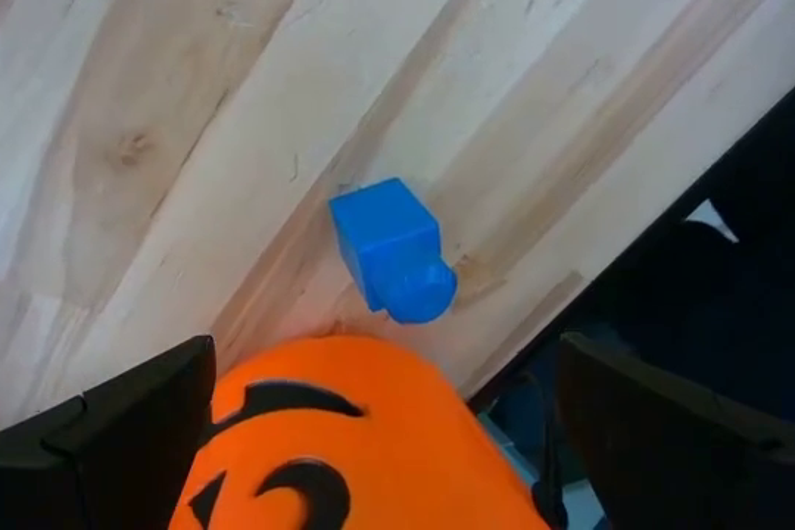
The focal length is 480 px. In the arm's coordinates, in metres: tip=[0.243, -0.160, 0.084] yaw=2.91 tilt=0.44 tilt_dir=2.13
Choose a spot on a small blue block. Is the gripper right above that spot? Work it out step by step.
Small blue block: pixel (384, 223)
Going straight down, the gripper lands at: (286, 174)
Offset right in the picture ≈ 0.029 m
Offset up in the picture ≈ -0.012 m
Picture right, in the arm's axes = (cos(yaw), sin(yaw)) = (cos(2.91), sin(2.91)) = (-0.973, 0.230)
Picture up, in the arm's axes = (-sin(yaw), cos(yaw)) = (-0.230, -0.973)
Move = offset right × picture right + offset up × picture up = 0.029 × (-0.973, 0.230) + (-0.012) × (-0.230, -0.973) = (-0.025, 0.018) m
New position = tip + move = (0.243, -0.160) + (-0.025, 0.018) = (0.218, -0.142) m
Length of the move = √((-0.025)² + 0.018²) = 0.031 m
Lined up (within 0.02 m)? 0.031 ≥ 0.02, so no
